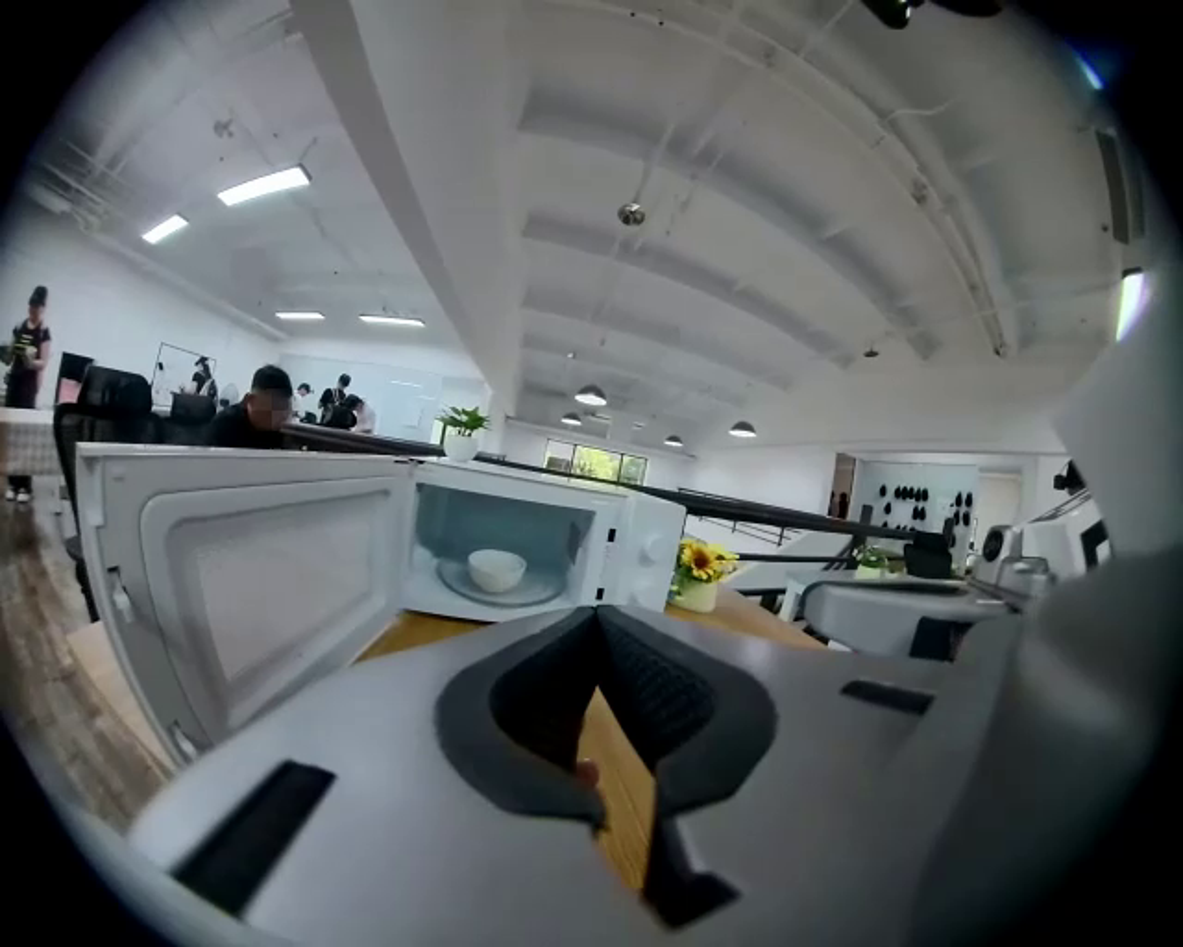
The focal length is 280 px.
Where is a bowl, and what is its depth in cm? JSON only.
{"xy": [494, 568], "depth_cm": 44.6}
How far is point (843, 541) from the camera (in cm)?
306.6
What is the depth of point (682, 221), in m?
2.254
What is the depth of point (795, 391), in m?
4.977
